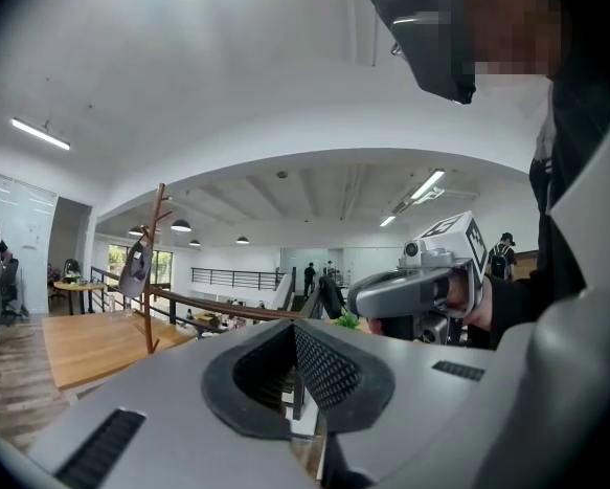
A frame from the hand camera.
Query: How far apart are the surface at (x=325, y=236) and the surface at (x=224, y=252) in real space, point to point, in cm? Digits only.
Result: 521.7
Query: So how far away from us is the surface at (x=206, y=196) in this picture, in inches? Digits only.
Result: 189.9
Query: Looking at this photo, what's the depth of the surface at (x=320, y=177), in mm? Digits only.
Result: 3962
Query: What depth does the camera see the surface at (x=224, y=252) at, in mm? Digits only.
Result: 7627
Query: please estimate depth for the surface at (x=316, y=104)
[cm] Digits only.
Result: 115.1
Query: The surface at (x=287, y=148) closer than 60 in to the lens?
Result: Yes.
